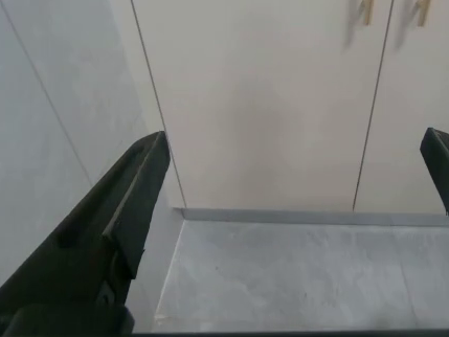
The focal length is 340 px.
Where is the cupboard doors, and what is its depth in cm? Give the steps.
Pixel: (263, 90)
Opposite edges: (157, 87), (375, 87)
Size in the image = 375 - 157 = 218 px
True size ≈ 40.7 cm
Distance from the camera = focal length · true size / size in the image = 340 · 40.7 / 218 = 63.5 cm
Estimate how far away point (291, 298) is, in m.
0.79
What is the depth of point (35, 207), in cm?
40.8
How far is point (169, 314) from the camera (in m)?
0.77
